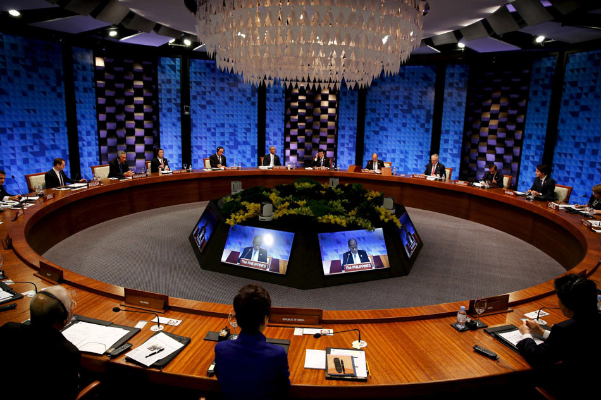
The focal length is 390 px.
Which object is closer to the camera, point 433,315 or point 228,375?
point 228,375

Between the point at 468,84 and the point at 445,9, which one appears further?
the point at 468,84

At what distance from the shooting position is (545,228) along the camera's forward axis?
6.17 m

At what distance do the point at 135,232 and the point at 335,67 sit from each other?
4256 millimetres

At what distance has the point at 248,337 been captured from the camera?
71.0 inches

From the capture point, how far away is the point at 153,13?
22.6 ft

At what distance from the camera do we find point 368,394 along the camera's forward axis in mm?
2125

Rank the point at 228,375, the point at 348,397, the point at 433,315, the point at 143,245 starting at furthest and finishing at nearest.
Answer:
the point at 143,245 > the point at 433,315 > the point at 348,397 > the point at 228,375

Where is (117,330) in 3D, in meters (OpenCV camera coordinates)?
(-1.20, 0.86, 2.57)

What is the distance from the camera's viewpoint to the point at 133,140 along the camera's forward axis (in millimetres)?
10383

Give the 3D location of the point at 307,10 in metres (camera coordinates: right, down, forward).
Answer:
(0.07, -1.98, 4.08)

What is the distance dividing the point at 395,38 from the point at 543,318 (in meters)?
3.32

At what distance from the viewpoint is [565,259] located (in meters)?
5.58

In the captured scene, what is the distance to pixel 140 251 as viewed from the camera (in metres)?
5.74

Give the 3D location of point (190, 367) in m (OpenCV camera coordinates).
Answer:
(-0.63, 0.96, 2.24)

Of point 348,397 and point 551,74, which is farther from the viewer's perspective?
point 551,74

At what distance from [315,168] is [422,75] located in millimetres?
4252

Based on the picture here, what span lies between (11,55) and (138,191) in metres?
3.63

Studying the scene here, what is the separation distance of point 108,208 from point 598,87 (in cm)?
1010

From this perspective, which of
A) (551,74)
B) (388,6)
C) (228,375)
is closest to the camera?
(228,375)

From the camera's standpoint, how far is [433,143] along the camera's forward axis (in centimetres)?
1080

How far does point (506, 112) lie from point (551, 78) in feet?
3.96

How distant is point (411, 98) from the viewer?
36.6 ft
